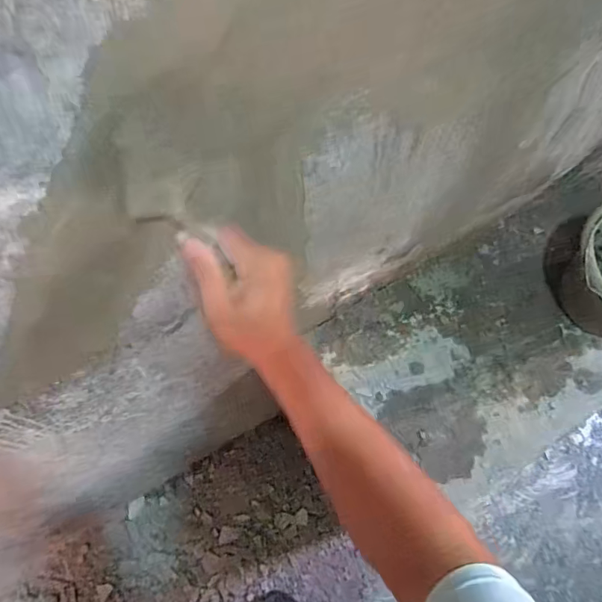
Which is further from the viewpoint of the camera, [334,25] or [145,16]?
[334,25]

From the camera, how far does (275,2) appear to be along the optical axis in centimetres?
30.9

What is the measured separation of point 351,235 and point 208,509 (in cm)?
93.4

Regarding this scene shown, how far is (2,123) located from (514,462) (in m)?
0.840

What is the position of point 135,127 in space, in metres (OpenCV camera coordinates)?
(-0.114, -0.118, 0.327)

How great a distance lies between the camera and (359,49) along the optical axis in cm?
38.6

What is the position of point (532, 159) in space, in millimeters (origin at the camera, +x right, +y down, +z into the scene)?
(401, -238, 786)

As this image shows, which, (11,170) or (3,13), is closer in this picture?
(3,13)

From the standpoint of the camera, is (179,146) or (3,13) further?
(179,146)

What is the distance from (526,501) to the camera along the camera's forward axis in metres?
1.245

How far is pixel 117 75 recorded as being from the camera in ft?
0.964

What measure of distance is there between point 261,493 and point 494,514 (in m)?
0.676

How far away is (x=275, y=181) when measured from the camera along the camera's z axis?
46.0cm

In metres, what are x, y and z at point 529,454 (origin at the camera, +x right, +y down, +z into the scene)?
(0.416, 0.281, 0.774)

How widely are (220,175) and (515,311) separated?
0.710 m

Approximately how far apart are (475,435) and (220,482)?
75.2cm

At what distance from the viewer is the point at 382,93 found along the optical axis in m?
0.446

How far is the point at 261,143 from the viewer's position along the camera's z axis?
1.334ft

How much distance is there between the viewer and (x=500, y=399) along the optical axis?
811 mm

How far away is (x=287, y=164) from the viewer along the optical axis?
1.487 ft

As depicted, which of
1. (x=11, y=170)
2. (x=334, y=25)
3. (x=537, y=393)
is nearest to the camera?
(x=11, y=170)

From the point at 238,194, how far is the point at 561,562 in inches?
54.00

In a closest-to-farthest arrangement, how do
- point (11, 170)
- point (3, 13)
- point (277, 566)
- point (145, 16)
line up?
point (3, 13) < point (145, 16) < point (11, 170) < point (277, 566)
